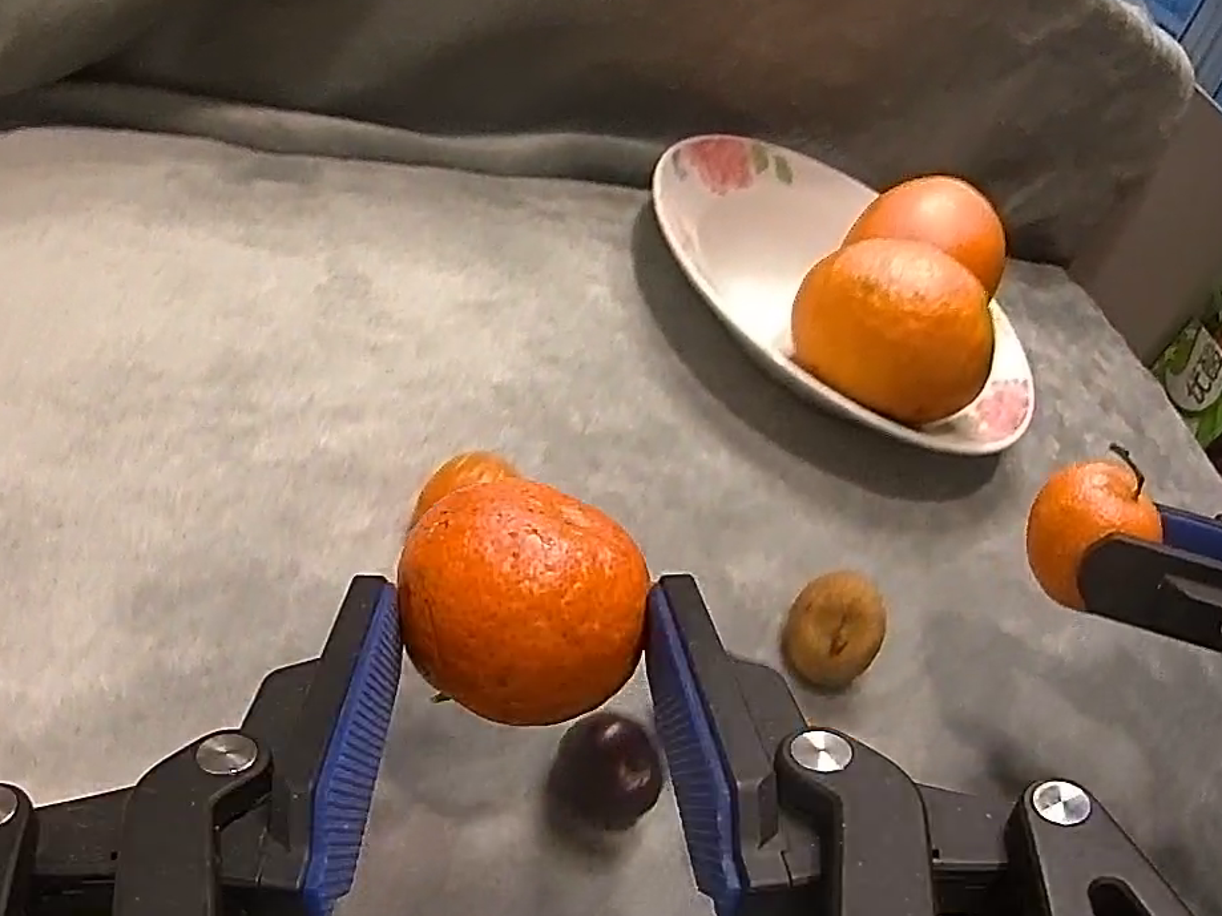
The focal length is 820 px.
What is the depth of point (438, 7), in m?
0.278
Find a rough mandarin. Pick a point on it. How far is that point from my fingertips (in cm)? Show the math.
Where the fingertips would meet: pixel (521, 599), depth ~ 13.1 cm
Rough mandarin: pixel (524, 598), depth ~ 10.9 cm
Ahead = object depth - fingertip depth = 10.9 - 13.1 = -2.2 cm
Right of the fingertips ~ 0.0 cm
Down from the fingertips ~ -0.6 cm
Straight-line distance = sqrt(ahead**2 + right**2 + down**2) = sqrt((-2.2)**2 + 0.0**2 + (-0.6)**2) = 2.3 cm
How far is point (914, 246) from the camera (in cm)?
24.4
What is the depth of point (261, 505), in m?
0.181
